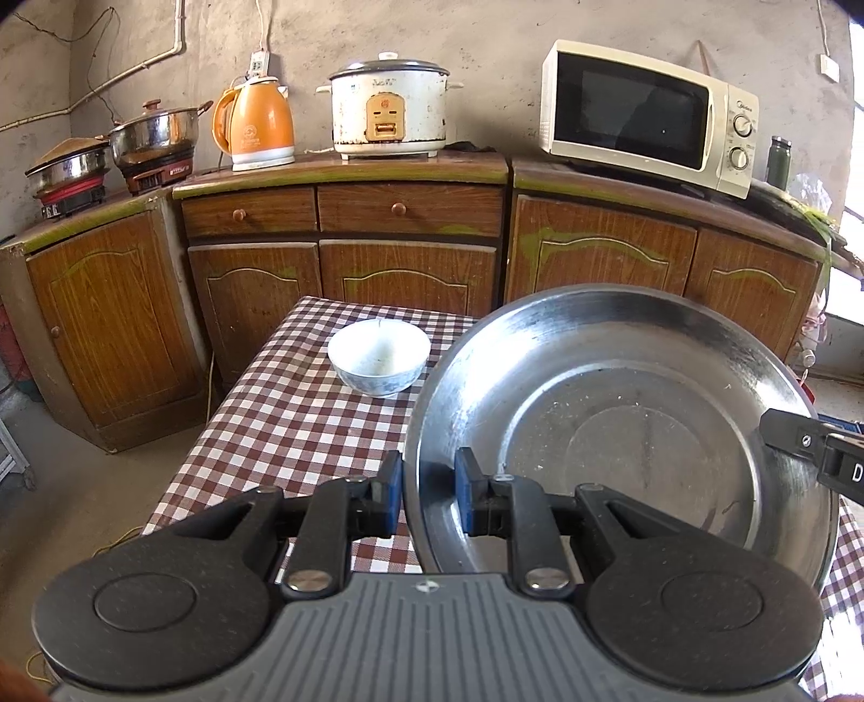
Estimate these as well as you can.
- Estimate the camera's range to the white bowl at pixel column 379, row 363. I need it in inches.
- I'd estimate 22.0 inches.
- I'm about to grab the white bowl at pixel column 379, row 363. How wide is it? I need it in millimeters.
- 125 millimeters wide.
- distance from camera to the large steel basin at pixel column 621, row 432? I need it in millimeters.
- The depth is 181 millimeters.
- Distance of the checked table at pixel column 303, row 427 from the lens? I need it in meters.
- I'd estimate 0.473 meters.
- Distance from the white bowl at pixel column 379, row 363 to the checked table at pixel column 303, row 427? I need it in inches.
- My estimate is 5.7 inches.
